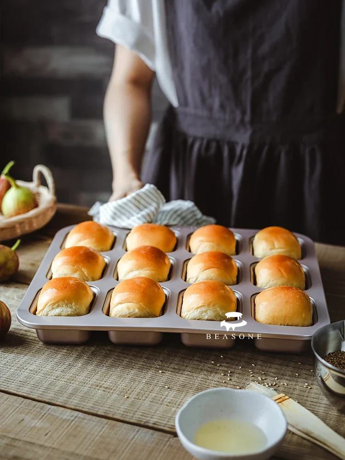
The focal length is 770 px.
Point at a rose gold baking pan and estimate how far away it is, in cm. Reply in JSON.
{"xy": [173, 301], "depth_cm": 91.9}
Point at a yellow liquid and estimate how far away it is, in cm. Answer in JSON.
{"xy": [230, 436], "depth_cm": 73.7}
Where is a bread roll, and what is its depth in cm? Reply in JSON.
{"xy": [284, 307], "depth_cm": 87.3}
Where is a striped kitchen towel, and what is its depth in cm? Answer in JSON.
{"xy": [148, 210], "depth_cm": 113.5}
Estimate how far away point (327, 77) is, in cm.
120.1
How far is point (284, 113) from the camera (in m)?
1.226
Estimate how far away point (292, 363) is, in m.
0.865
